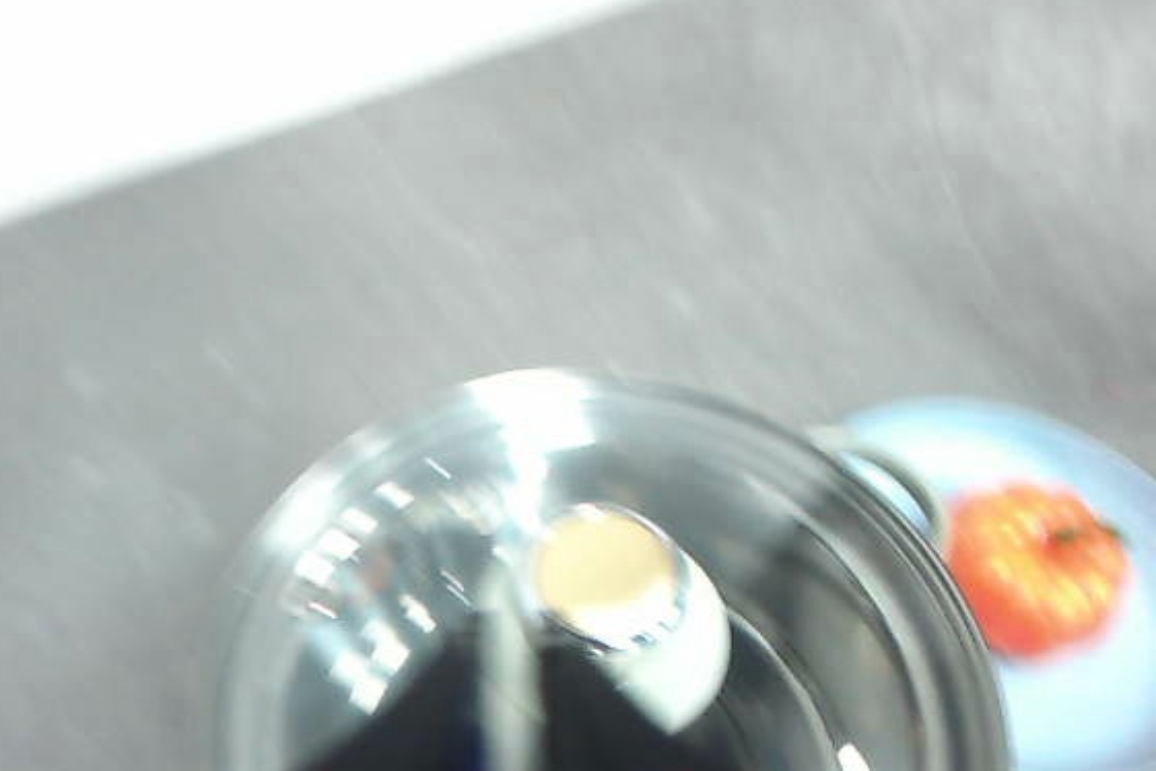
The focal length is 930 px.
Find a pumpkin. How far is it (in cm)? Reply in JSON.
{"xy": [1037, 563], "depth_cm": 40.3}
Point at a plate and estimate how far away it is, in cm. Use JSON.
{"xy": [1095, 722], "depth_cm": 41.3}
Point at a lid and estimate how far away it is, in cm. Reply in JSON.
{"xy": [376, 555], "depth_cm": 34.2}
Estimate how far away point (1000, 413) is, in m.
0.505
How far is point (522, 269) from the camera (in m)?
0.623
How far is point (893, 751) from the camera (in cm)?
31.4
